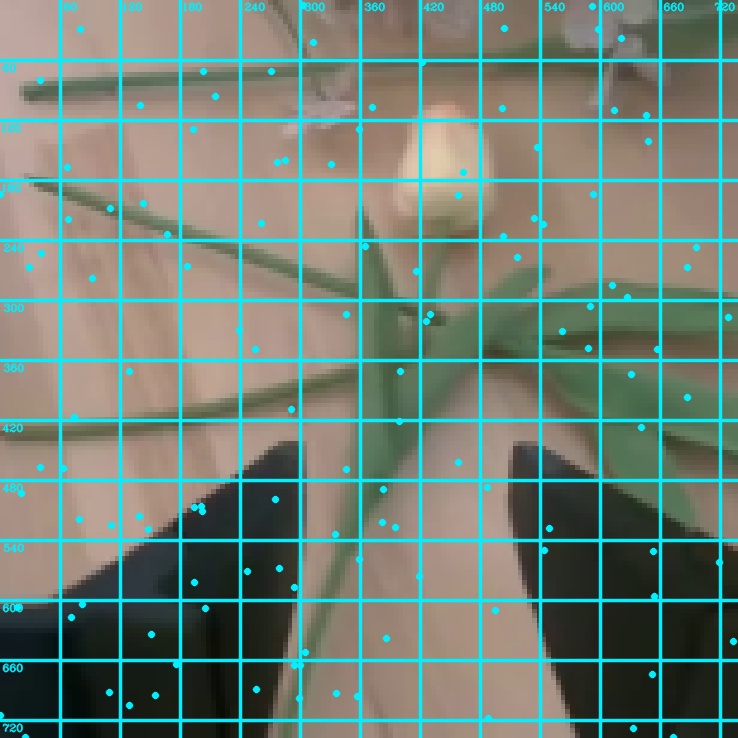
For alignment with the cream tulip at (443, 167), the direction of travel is right.
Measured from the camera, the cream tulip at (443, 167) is 20.6 centimetres away.
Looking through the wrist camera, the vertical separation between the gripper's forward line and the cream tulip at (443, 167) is 4.1 centimetres up.
